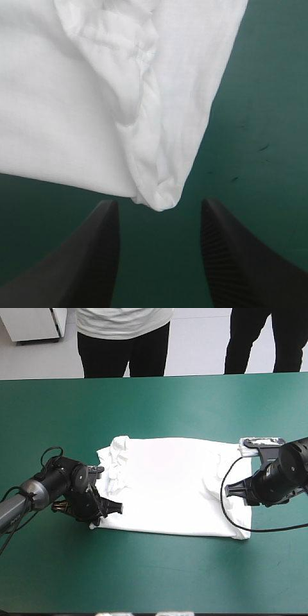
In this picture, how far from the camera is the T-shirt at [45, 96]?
Around 24.0 cm

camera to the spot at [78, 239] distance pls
Around 9.1 cm

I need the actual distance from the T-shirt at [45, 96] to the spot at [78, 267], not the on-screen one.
Around 18.9 cm

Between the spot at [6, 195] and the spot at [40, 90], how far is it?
Around 9.3 cm

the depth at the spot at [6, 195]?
Around 26.5 cm

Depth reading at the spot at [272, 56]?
Around 22.3 cm

